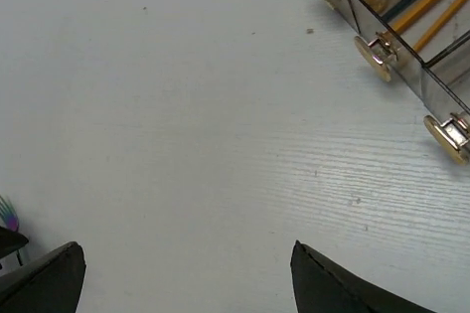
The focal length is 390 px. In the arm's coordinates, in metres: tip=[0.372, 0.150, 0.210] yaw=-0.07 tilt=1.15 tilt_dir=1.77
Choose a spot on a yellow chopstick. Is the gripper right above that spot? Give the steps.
Yellow chopstick: pixel (445, 20)
Where the gripper would land: (320, 267)
Gap right in the image ≈ 0.105 m
Gap up in the image ≈ 0.179 m
Image right, in the arm's axes = (cos(yaw), sin(yaw)) = (cos(-0.07), sin(-0.07)) = (0.998, -0.070)
Image up, in the arm's axes = (-sin(yaw), cos(yaw)) = (0.070, 0.998)
Move = gap right × image right + gap up × image up = 0.105 × (0.998, -0.070) + 0.179 × (0.070, 0.998) = (0.117, 0.171) m
New position = tip + move = (0.372, 0.150) + (0.117, 0.171) = (0.489, 0.321) m
Length of the move = √(0.117² + 0.171²) = 0.207 m
Lined up (within 0.02 m)? 0.207 ≥ 0.02, so no
